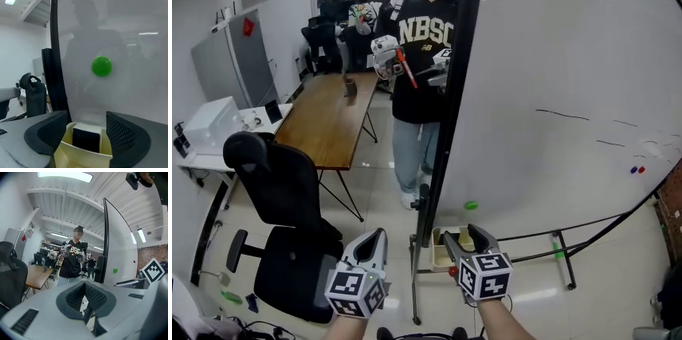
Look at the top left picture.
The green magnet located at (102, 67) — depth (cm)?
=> 10.1cm
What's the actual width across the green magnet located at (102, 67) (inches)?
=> 1.1in
